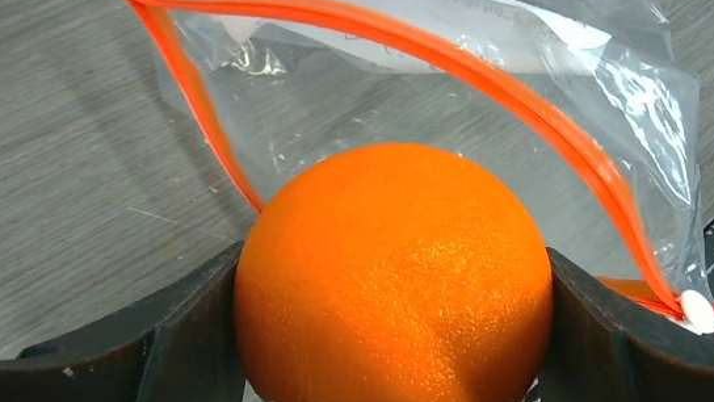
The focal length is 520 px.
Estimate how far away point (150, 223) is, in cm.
22.1
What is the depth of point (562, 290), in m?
0.110
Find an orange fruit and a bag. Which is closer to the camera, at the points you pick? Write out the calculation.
Orange fruit: pixel (393, 281), depth ≈ 9.8 cm
Bag: pixel (306, 51), depth ≈ 25.6 cm
Comparison: 9.8 < 25.6
Closer: orange fruit
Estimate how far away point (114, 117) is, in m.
0.221
